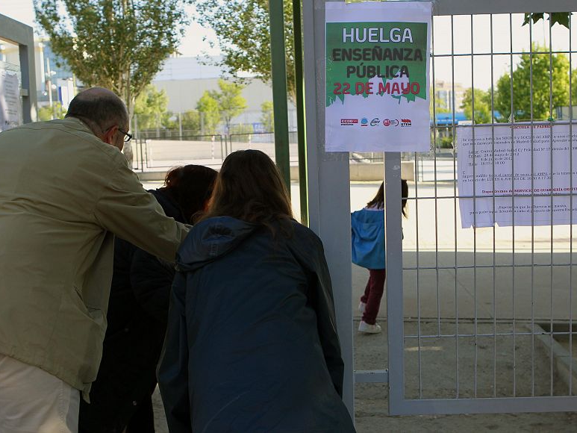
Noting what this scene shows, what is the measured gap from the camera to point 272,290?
2114 mm

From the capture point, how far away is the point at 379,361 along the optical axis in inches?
219

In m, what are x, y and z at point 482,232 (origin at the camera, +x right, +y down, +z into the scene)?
(3.54, 0.29, 12.65)

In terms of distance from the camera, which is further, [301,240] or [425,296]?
[425,296]

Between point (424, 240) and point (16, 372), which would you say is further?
point (424, 240)

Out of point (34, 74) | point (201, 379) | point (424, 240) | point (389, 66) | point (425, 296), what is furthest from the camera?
point (424, 240)

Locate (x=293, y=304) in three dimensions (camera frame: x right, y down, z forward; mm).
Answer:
(16, 271, 2133)

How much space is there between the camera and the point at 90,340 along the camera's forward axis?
2.34 metres

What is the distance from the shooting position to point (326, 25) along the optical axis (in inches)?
106

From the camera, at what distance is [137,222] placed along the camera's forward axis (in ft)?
7.93

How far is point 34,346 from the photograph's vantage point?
2219 mm

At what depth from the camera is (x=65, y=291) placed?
229 centimetres

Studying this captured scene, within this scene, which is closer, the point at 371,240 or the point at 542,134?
the point at 542,134

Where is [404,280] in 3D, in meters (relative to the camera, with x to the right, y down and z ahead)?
(1.53, 0.84, 9.12)

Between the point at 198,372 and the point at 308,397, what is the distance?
0.34m

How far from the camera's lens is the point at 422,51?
2.72 metres

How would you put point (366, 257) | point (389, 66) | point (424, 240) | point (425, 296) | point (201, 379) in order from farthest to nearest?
point (424, 240) > point (425, 296) > point (366, 257) > point (389, 66) > point (201, 379)

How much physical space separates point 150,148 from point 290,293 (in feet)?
83.1

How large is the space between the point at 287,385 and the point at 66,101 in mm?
29787

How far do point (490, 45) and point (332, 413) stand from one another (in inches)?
64.2

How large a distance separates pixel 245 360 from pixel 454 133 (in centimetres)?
142

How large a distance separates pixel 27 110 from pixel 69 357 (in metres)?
2.71

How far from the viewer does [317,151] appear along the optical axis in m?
2.74
